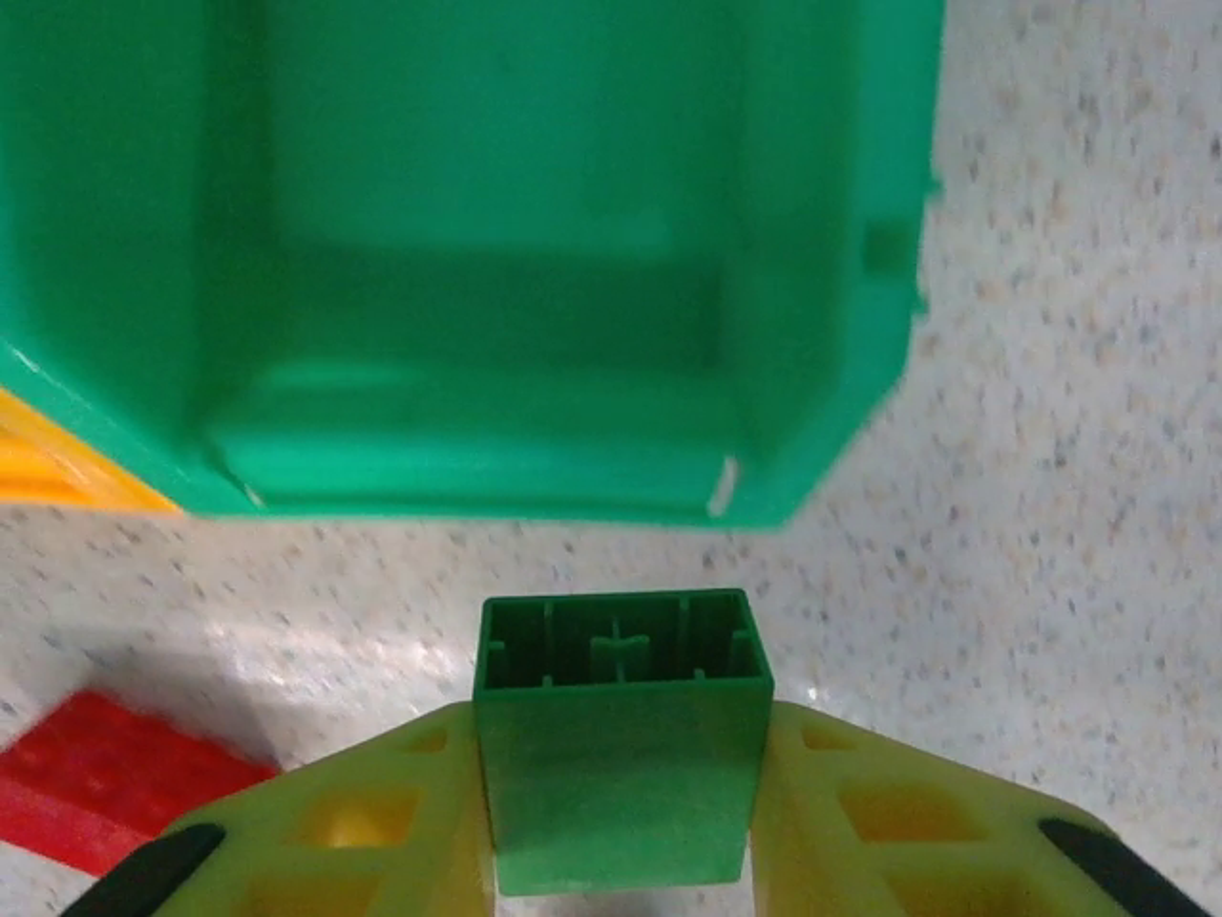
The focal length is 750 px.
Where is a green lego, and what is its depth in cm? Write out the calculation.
Position in the image: (621, 705)
Endpoints: (479, 748), (763, 737)
Span in the image = √((763 − 479)² + (748 − 737)²) = 284 px
Real span ≈ 3.1 cm
Depth = focal length × real span ÷ span in the image = 750 × 3.1 ÷ 284 = 8.2 cm
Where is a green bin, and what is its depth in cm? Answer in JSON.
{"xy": [537, 258], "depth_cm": 16.4}
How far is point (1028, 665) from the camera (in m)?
0.19
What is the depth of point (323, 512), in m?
0.15
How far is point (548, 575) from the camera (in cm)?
18.9
